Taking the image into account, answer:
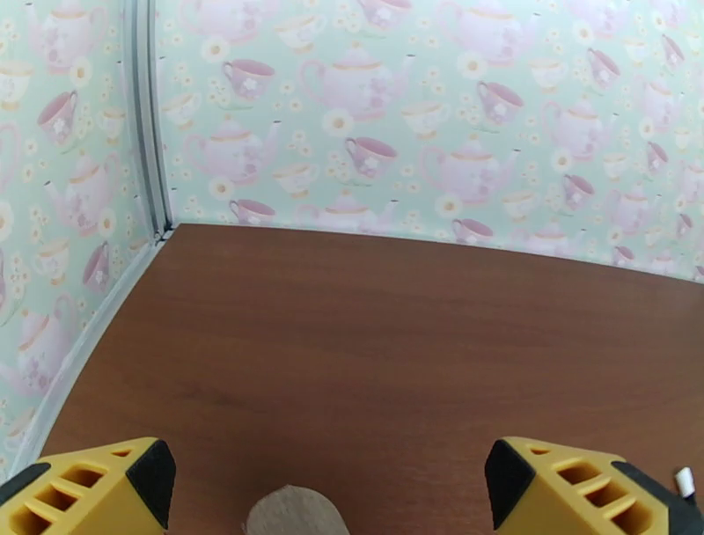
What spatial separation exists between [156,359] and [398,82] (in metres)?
0.402

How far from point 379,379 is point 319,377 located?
0.164 ft

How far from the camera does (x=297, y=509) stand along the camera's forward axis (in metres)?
0.178

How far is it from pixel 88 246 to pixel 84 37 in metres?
0.247

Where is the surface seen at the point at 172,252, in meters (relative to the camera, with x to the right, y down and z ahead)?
(-0.203, -0.034, 0.434)

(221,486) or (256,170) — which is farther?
(256,170)

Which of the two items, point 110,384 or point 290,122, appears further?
point 290,122

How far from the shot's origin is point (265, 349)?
32.2 centimetres

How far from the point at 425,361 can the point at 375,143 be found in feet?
0.912

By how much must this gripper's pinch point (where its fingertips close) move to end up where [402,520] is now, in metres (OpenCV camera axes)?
(0.043, 0.113, 0.114)

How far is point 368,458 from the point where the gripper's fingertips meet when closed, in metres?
0.175

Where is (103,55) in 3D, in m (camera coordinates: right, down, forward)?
(-0.269, -0.260, 0.301)

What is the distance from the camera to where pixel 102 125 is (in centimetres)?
34.3

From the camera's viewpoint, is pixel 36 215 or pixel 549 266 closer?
pixel 36 215

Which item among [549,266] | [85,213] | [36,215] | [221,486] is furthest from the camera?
[549,266]

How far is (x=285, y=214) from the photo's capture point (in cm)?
51.5

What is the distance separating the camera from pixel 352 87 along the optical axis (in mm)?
407

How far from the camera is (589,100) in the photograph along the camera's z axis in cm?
37.0

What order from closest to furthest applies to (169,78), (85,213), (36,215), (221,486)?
(221,486)
(36,215)
(85,213)
(169,78)

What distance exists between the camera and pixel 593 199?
457 mm

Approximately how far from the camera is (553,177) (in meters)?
0.448

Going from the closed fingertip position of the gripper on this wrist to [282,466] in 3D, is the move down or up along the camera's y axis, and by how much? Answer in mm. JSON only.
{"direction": "down", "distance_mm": 83}

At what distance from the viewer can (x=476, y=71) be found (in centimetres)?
37.7

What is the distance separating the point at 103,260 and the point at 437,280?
40.6 centimetres

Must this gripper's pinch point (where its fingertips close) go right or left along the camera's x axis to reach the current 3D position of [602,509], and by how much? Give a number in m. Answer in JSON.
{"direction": "right", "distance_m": 0.052}

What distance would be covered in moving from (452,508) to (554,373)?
17.9cm

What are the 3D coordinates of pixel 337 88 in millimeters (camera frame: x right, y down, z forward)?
(4, -231, 407)
